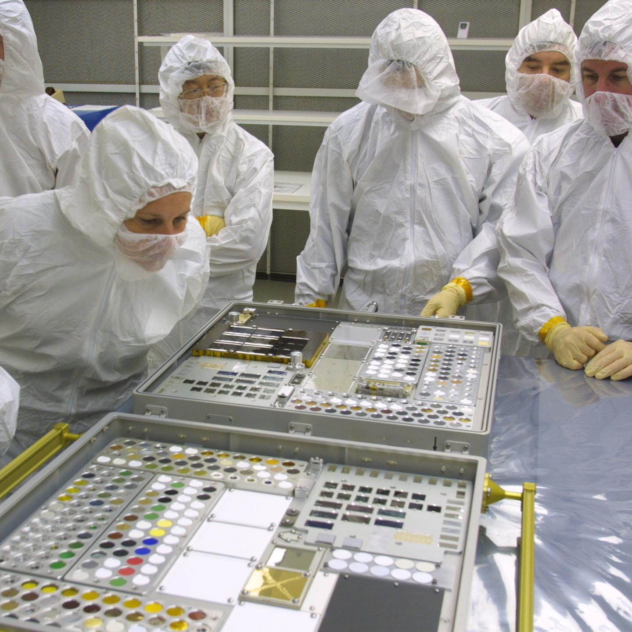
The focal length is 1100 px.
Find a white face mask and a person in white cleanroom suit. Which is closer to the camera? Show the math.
White face mask: at (397, 87), depth ≈ 246.9 cm
Person in white cleanroom suit: at (84, 274), depth ≈ 205.9 cm
Depths: 205.9 < 246.9
Closer: person in white cleanroom suit
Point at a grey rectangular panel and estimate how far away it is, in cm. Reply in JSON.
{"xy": [338, 376], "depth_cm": 194.9}
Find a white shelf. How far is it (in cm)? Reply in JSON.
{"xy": [309, 42], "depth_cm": 412.3}
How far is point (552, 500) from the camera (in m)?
1.731
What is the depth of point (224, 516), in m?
1.548
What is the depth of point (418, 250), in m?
2.529
